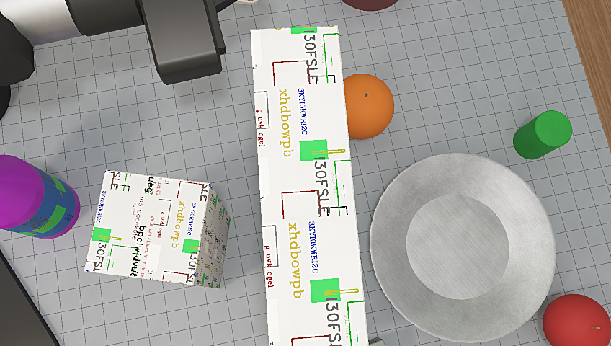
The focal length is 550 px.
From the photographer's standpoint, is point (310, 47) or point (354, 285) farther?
point (310, 47)

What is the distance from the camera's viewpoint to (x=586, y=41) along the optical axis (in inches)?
63.86

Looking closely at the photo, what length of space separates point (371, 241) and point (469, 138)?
0.565 feet

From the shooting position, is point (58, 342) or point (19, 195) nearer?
point (19, 195)

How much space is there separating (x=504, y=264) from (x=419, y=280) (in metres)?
0.096

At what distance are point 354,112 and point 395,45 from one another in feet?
0.444

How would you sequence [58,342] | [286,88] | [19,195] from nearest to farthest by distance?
[286,88]
[19,195]
[58,342]

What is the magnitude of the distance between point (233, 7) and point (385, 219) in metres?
0.306

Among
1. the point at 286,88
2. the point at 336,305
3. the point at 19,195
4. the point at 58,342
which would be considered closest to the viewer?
the point at 336,305

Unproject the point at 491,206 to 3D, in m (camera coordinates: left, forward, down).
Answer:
(-0.205, 0.609, 0.037)

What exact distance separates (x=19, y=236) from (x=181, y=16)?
32.9 centimetres

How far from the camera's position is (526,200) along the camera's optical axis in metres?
0.598

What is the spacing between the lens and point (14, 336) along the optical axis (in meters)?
0.550

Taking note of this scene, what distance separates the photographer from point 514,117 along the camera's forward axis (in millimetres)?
639

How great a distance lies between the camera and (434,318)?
0.569 metres

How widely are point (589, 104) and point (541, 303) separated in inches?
9.65

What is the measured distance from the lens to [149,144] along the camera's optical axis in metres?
0.609

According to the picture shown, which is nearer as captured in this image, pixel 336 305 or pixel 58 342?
pixel 336 305

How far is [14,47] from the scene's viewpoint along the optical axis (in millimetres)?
387

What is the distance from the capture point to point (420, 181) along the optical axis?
0.601 m

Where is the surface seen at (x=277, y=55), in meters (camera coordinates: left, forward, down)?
(0.017, 0.327, -0.069)

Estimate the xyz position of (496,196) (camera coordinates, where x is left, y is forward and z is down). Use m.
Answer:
(-0.211, 0.607, 0.026)

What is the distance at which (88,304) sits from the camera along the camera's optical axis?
0.569 meters
